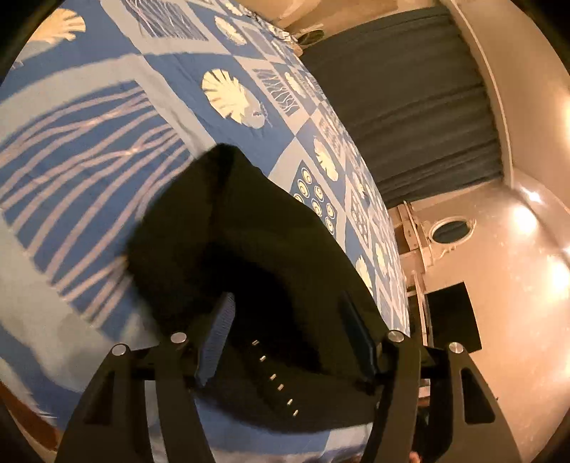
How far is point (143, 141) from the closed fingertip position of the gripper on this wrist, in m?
0.158

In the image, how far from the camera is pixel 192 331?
7.7 cm

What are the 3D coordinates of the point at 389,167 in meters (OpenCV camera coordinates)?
(1.611, -1.112, 3.009)

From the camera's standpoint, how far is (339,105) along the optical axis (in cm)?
248.3

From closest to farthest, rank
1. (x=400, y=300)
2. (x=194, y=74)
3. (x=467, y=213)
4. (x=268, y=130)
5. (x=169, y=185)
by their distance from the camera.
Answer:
(x=169, y=185) → (x=194, y=74) → (x=268, y=130) → (x=400, y=300) → (x=467, y=213)

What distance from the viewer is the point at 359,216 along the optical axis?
0.652 metres

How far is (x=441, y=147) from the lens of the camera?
8.234ft

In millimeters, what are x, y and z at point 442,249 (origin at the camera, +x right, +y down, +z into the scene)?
(2079, 142, 2353)

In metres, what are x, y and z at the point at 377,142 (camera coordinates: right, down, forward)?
(1.337, -1.391, 2.764)

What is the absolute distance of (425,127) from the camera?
2.380 m

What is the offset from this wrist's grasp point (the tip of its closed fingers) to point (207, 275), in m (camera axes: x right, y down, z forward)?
(-0.054, -0.009, 0.013)

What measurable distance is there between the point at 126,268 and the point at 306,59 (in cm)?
307.6

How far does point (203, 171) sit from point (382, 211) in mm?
1316

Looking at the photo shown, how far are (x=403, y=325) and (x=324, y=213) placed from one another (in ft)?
2.216

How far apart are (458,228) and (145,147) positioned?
11.227ft

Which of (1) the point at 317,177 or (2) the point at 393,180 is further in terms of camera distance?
(2) the point at 393,180

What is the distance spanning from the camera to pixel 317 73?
87.19 inches

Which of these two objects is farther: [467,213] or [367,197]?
[467,213]

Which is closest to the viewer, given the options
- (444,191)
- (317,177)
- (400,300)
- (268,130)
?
(268,130)

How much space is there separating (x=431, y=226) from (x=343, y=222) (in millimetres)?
2939

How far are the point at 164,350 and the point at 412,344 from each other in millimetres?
95

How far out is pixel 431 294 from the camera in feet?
6.125

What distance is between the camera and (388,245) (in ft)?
3.305

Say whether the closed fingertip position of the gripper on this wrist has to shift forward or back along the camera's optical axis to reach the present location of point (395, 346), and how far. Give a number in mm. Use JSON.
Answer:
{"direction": "back", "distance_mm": 62}

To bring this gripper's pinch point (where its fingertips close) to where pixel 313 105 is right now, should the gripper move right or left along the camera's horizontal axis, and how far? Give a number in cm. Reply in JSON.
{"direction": "right", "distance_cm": 11.6}

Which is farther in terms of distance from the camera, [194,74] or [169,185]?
[194,74]

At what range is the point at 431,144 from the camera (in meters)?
2.534
